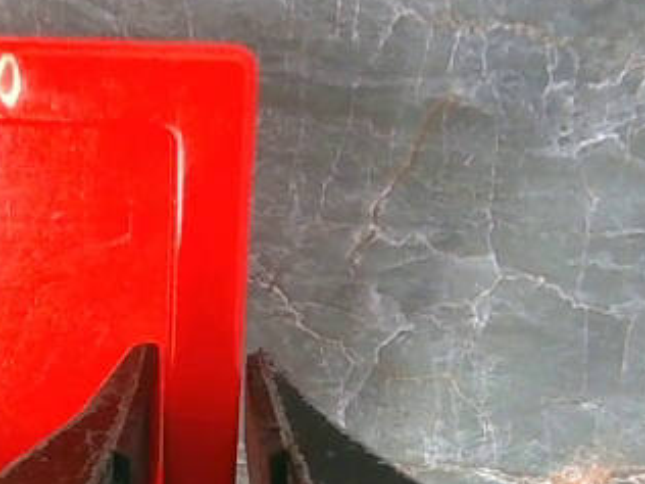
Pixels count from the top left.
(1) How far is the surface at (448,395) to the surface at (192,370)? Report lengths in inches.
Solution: about 4.1 in
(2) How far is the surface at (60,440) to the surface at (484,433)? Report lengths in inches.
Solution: about 5.2 in
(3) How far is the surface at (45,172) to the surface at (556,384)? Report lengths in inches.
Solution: about 5.1 in
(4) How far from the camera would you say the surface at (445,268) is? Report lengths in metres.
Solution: about 0.190 m
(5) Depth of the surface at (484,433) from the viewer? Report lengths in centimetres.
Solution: about 20.2 cm
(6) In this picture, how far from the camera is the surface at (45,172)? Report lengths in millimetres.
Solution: about 171 mm
